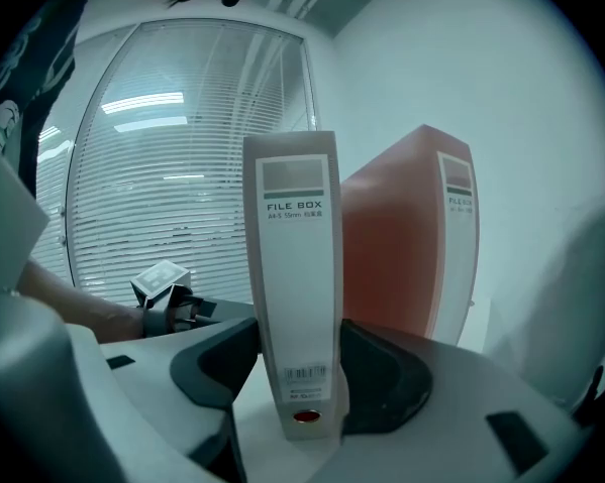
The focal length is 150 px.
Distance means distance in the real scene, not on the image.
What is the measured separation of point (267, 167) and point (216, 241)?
1.725ft

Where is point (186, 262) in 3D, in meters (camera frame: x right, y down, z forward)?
(-0.405, 0.073, 0.454)

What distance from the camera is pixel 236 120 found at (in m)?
0.506

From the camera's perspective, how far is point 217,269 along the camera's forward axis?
1.662 ft

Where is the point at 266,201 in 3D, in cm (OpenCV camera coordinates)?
(-1.8, -2.0, 7.2)

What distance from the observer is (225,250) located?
0.521 m

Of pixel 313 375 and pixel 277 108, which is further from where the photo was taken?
pixel 277 108

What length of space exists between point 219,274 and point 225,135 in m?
0.539

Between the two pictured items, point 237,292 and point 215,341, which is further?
point 237,292

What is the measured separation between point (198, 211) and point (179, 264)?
0.200 metres

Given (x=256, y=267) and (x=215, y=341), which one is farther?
(x=256, y=267)

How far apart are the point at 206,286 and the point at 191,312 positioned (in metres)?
0.416

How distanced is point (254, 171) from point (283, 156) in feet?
0.054

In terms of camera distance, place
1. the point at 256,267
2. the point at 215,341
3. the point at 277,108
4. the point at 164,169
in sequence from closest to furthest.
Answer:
the point at 215,341, the point at 256,267, the point at 164,169, the point at 277,108

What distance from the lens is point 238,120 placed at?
0.510 metres

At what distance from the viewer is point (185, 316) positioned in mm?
138

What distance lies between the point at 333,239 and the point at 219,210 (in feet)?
1.793

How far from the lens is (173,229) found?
1.411ft

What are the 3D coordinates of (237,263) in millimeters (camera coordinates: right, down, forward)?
(-242, 83, 542)

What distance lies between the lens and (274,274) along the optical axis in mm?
76

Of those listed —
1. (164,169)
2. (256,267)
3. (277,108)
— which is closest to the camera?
(256,267)

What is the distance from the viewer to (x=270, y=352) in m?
0.081

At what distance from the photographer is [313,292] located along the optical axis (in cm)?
7.9
